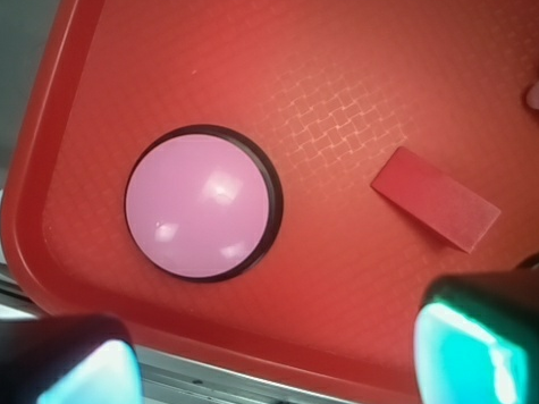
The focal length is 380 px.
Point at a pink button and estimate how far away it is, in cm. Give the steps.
Pixel: (204, 191)
Opposite edges: (150, 259), (259, 149)
Size in pixels = √((259 − 150)² + (259 − 149)²) = 155 px
Physical size ≈ 7.7 cm
Distance = focal length × physical size ÷ size in pixels = 380 × 7.7 ÷ 155 = 18.9 cm
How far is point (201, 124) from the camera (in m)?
0.203
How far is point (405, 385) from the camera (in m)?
0.217
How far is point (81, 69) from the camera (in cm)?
20.8
